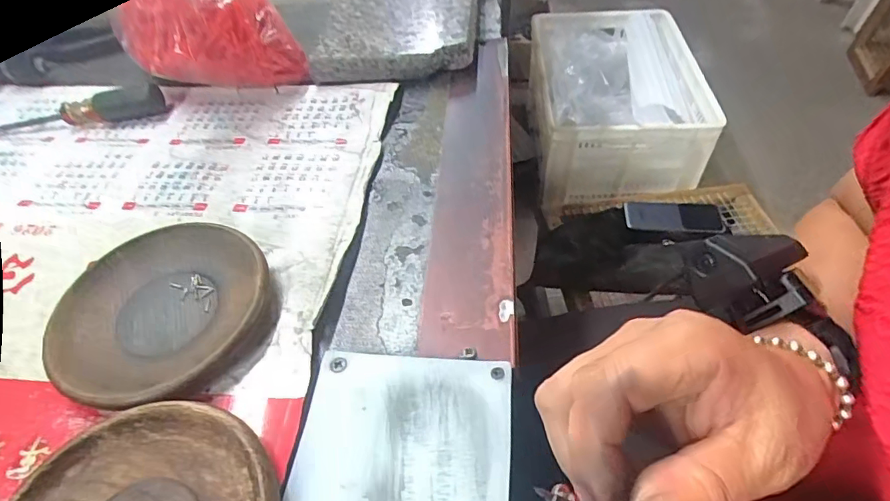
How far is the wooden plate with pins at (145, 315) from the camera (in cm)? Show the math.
Opposite edges: (45, 325), (274, 325)
True size parallel to the image plane ≈ 12.5 cm
Size in pixels = 274 − 45 = 229 px
Focal length ≈ 510 px
Depth = focal length × true size / size in pixels = 510 × 12.5 / 229 = 27.8 cm
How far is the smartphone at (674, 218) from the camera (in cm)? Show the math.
Opposite edges: (624, 216), (722, 218)
True size parallel to the image plane ≈ 13.6 cm
Size in pixels = √((722 − 624)² + (218 − 216)²) = 98 px
Depth = focal length × true size / size in pixels = 510 × 13.6 / 98 = 70.8 cm
